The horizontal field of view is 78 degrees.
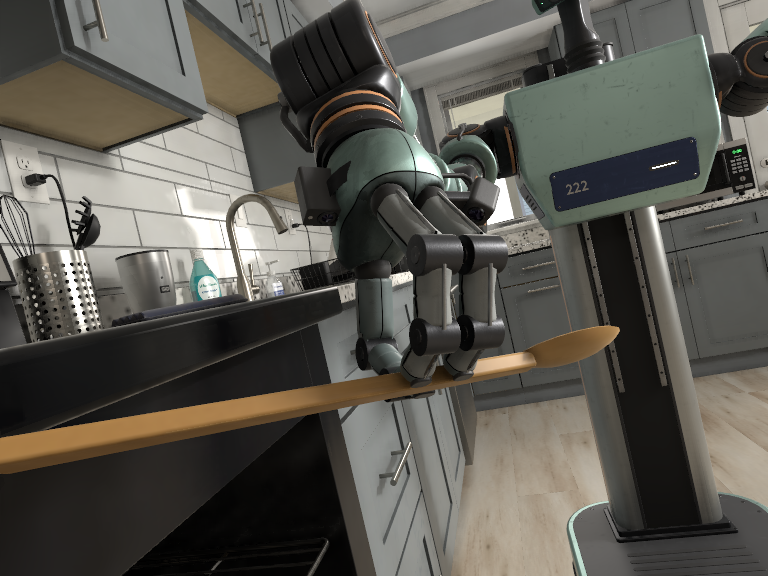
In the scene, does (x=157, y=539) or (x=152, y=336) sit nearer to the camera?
(x=152, y=336)

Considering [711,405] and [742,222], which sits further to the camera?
[742,222]

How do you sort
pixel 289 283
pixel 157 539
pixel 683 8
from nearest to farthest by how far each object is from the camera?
pixel 157 539 → pixel 289 283 → pixel 683 8

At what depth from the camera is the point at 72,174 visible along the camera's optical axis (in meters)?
1.129

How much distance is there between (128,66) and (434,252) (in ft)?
3.212

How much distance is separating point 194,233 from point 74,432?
58.96 inches

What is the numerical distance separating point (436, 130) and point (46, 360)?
3.380 metres

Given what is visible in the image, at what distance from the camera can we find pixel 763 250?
2444mm

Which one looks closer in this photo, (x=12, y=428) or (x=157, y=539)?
(x=12, y=428)

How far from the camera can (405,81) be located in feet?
10.545

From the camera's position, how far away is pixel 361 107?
27.3 centimetres

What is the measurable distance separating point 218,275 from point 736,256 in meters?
2.559

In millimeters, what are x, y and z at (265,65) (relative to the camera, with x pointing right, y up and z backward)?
(-412, 773, -1648)

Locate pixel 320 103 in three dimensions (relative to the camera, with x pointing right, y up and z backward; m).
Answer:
(-0.039, 0.114, -0.294)

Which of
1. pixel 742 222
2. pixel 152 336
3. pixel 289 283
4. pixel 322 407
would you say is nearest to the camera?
pixel 322 407

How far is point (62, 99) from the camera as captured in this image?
0.952 metres

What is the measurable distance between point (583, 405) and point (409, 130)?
2551 mm

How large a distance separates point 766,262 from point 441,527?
7.508 feet

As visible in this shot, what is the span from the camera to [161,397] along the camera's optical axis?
14.58 inches

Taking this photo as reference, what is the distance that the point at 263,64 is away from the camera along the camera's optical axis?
1.643 m

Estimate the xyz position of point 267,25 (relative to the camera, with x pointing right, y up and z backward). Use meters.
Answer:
(-0.424, 0.955, -1.725)

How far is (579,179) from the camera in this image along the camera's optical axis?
0.807 meters

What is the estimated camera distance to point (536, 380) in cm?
273.6
